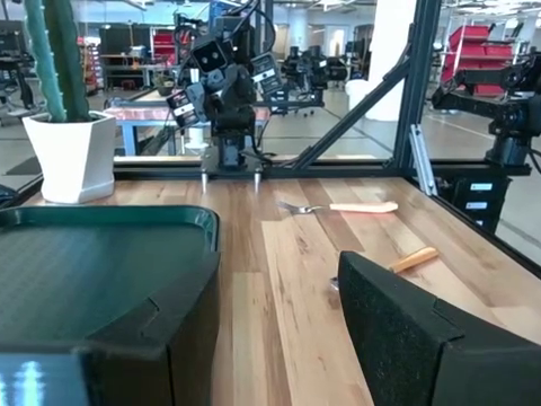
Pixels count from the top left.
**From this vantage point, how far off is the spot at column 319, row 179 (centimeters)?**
77.5 cm

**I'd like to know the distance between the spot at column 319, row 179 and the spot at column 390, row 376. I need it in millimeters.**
707 mm

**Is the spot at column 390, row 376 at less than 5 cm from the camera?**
no

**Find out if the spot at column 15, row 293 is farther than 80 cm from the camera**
no

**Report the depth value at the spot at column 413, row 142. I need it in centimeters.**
74.5 cm

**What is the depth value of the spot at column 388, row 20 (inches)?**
155.7 in

